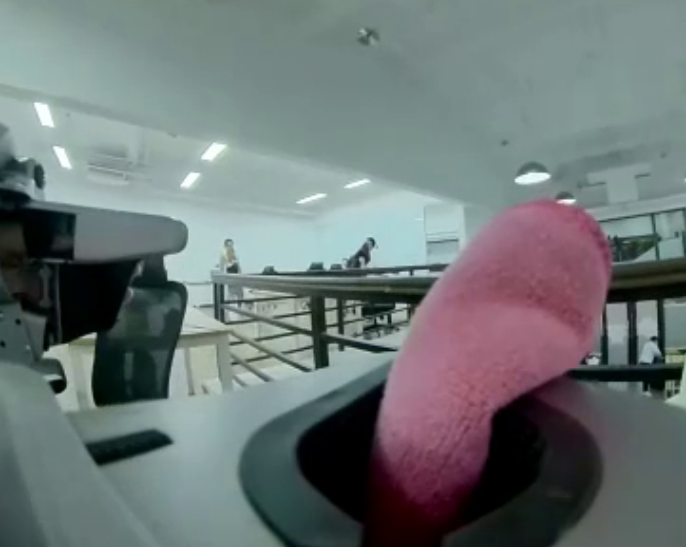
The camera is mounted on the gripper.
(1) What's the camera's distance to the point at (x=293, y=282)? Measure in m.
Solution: 1.37 m
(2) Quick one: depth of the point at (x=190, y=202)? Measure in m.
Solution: 7.27 m
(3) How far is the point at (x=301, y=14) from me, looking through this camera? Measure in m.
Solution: 2.29 m
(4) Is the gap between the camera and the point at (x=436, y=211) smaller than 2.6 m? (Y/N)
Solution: N
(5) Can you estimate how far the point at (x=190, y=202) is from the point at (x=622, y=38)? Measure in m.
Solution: 9.16 m
